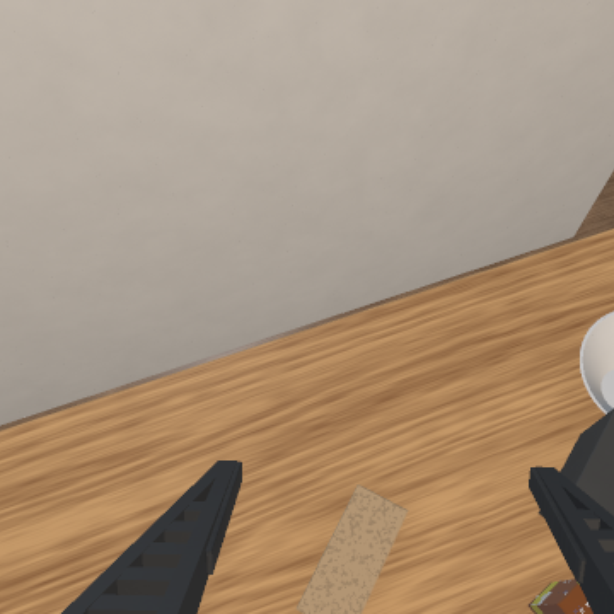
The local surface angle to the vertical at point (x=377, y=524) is 90 deg.
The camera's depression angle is 64 deg.
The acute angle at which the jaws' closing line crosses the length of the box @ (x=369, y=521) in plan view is 64 deg.
